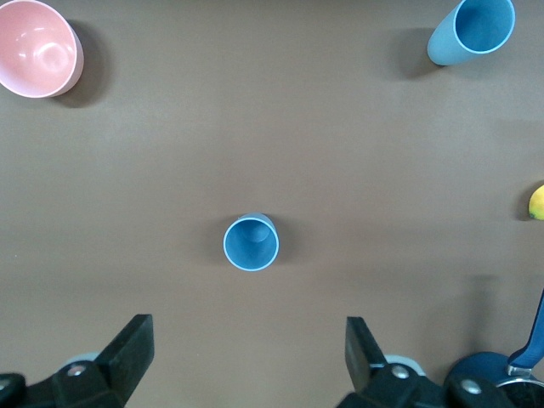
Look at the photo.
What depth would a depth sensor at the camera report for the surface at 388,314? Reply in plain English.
59.3 centimeters.
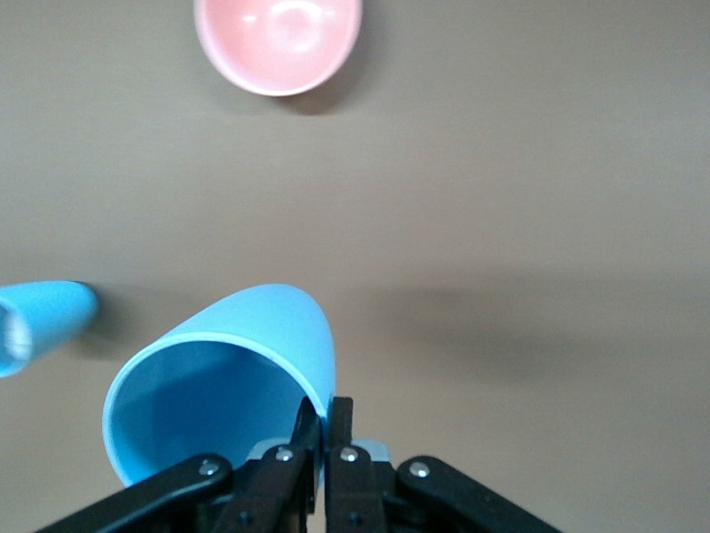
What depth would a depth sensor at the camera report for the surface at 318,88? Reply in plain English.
41.2 centimeters.
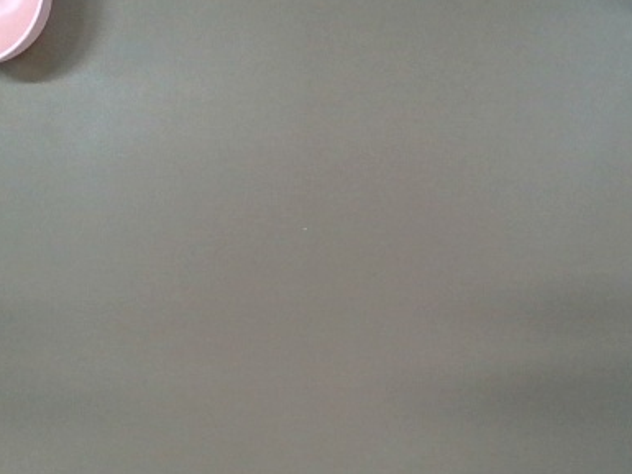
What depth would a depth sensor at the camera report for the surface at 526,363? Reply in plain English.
57.5 centimeters.
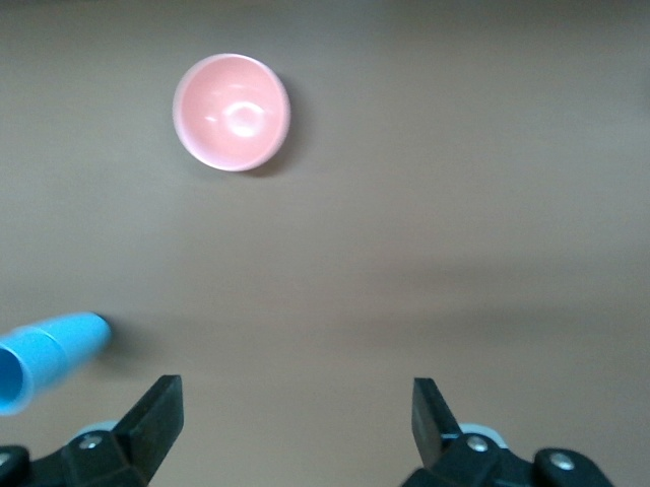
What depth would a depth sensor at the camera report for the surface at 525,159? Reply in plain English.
49.9 centimeters.
